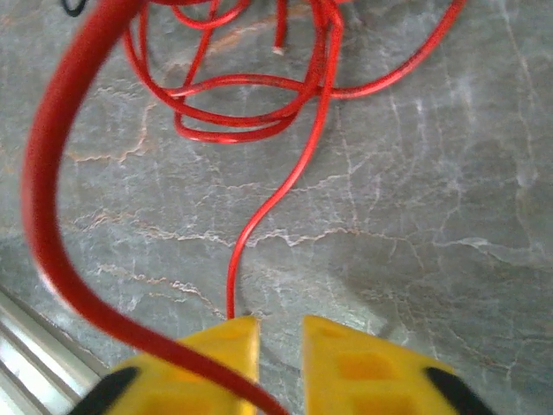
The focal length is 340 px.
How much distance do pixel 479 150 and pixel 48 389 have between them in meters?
0.28

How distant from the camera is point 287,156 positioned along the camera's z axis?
0.13m

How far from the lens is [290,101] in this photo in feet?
0.42

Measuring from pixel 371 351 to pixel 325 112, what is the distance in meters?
0.08

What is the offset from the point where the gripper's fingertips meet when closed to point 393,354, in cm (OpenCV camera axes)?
(2.3, -0.4, -2.4)

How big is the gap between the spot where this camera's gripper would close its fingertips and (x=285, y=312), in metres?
0.04

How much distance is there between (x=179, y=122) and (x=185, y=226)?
0.152 ft

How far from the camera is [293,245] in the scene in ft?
0.42

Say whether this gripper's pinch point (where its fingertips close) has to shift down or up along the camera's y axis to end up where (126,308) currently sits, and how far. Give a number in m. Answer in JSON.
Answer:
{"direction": "down", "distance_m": 0.020}

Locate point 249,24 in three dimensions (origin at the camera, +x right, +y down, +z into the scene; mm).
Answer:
(-12, -72, 135)

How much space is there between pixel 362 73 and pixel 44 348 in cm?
25.5

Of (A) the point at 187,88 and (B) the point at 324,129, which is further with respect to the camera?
(A) the point at 187,88

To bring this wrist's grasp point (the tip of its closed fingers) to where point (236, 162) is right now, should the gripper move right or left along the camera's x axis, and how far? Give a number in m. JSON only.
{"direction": "left", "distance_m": 0.018}

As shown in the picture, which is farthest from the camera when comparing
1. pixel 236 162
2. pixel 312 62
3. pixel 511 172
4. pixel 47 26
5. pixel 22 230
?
pixel 22 230

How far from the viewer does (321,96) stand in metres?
0.12

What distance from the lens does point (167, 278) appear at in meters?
0.16

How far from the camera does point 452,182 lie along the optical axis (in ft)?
0.33

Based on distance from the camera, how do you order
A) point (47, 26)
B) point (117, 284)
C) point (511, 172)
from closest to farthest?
point (511, 172)
point (117, 284)
point (47, 26)

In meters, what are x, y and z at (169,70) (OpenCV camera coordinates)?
(-0.051, -0.063, 0.157)

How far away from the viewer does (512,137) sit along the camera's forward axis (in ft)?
0.31

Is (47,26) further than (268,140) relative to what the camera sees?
Yes

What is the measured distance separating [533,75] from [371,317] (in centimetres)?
8.6

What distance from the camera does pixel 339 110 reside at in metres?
0.12

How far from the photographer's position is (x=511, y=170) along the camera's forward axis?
9.4cm

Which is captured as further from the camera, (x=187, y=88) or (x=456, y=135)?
(x=187, y=88)

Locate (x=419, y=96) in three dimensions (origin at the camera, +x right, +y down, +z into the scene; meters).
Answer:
(0.044, -0.034, 0.105)

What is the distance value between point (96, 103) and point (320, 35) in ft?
0.44
